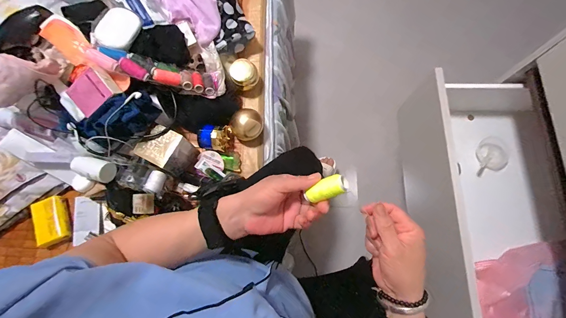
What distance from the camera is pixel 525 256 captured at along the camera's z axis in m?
0.67

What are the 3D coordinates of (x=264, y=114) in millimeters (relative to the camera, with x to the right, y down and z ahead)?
(-47, -111, 682)

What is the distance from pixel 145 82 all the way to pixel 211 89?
13.3cm

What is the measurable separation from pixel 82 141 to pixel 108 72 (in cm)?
16.0

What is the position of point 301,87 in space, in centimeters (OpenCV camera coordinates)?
(10.9, -41.5, 156.5)

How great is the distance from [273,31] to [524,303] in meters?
0.94

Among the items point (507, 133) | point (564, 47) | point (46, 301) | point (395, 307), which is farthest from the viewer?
point (507, 133)

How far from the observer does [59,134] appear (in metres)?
0.60

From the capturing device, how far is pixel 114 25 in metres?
0.55

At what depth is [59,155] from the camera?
0.57 meters

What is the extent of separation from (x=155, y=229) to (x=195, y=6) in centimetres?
55.4

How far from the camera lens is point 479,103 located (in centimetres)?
83.2

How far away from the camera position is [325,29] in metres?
1.64

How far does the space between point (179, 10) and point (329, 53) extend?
124.4cm

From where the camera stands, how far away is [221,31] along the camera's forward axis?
644mm

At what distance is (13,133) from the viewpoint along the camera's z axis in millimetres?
574

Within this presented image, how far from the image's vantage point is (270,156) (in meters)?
0.67

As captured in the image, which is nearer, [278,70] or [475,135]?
[278,70]

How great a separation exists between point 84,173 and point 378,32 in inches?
60.56

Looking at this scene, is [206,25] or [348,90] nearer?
[206,25]

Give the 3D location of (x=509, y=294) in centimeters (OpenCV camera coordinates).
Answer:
(55.7, 33.3, 66.7)

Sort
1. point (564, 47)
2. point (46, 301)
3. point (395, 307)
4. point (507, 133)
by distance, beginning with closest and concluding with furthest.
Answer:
point (46, 301)
point (395, 307)
point (564, 47)
point (507, 133)

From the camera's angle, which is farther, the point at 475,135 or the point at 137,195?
the point at 475,135
